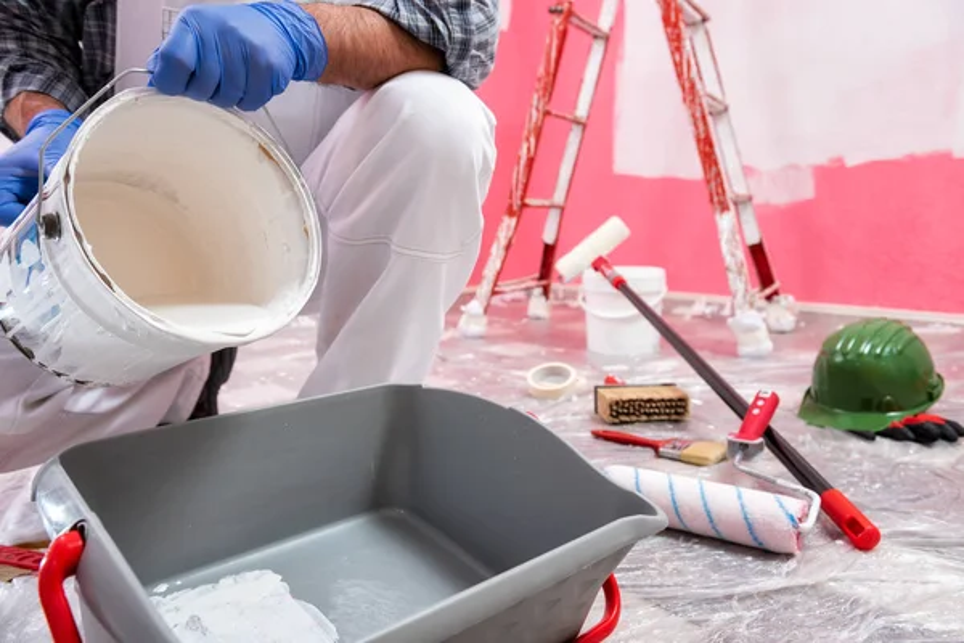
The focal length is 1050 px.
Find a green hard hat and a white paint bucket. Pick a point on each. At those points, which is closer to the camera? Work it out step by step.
Green hard hat: pixel (871, 376), depth: about 170.4 cm
White paint bucket: pixel (622, 314), depth: about 232.5 cm
Depths: 170.4 < 232.5
Answer: green hard hat
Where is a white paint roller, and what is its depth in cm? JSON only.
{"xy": [720, 508], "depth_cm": 127.4}
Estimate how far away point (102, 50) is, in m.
1.494
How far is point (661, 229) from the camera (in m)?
3.058
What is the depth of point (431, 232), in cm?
138.3
